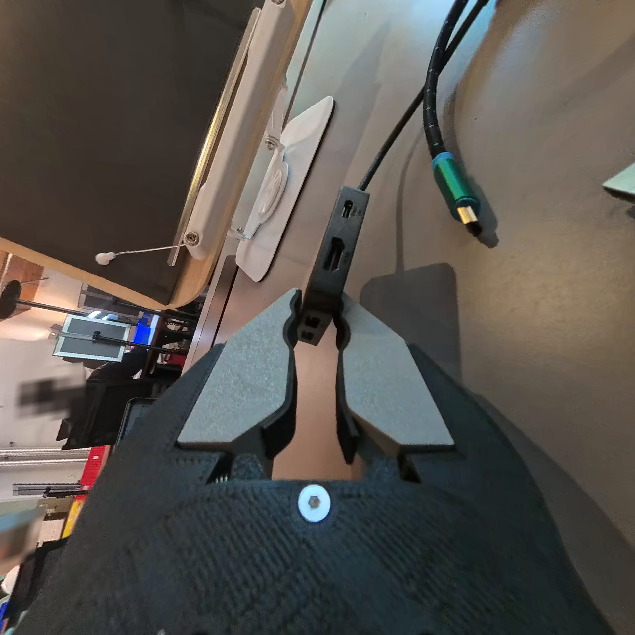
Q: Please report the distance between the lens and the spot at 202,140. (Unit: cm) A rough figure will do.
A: 22 centimetres.
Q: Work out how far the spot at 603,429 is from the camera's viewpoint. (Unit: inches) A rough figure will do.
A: 3 inches.
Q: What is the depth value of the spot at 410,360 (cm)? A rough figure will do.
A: 9 centimetres.
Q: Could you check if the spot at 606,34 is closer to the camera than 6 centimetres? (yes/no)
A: No.
